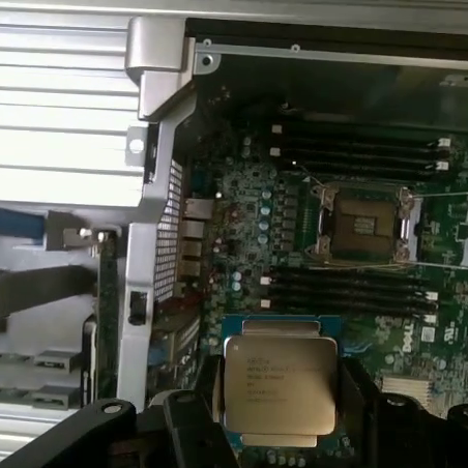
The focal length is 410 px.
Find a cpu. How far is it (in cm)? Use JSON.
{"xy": [280, 385], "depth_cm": 13.6}
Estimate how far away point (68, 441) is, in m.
0.08
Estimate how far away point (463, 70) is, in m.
0.23
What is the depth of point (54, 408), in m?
0.39
